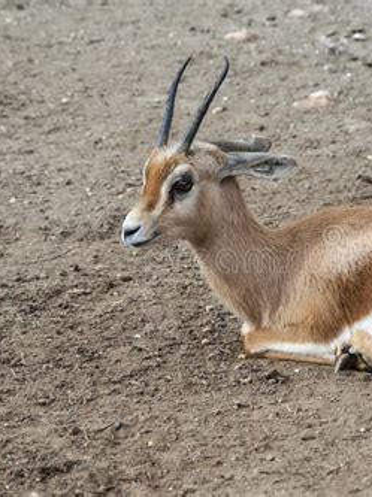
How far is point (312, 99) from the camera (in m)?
11.375
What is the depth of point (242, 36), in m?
12.805
